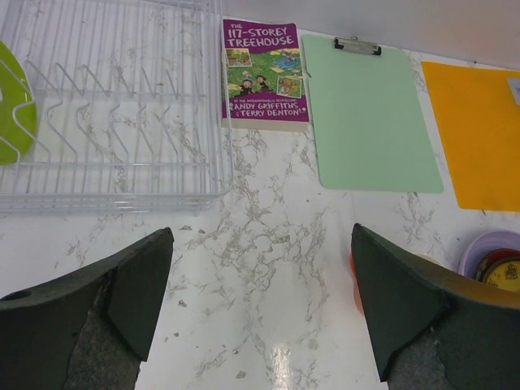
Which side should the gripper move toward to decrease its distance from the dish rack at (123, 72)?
left
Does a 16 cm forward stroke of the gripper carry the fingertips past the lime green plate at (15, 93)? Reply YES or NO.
NO
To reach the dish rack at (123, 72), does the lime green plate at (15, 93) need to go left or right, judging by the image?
right
